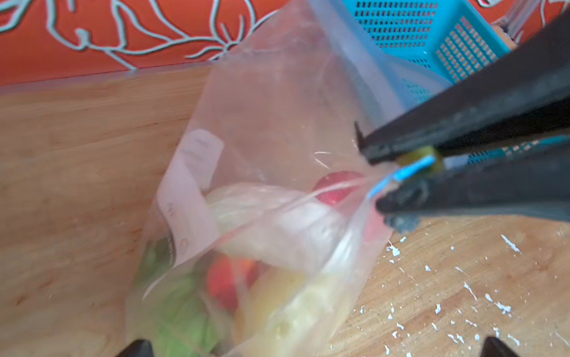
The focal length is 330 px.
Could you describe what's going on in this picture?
A dark two-fingered gripper is at the upper edge of a translucent bag holding colourful items that look like fruit and vegetables. The bag is on a worn wooden surface with patches of chipped finish. Behind it are a blue plastic container with holes and an orange-red backdrop with pale branching lines.
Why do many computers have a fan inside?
The fan moves air over hot parts such as the processor to keep them from overheating.
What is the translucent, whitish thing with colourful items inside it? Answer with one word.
Bag
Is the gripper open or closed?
Nearly closed
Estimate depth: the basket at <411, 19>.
57.8 cm
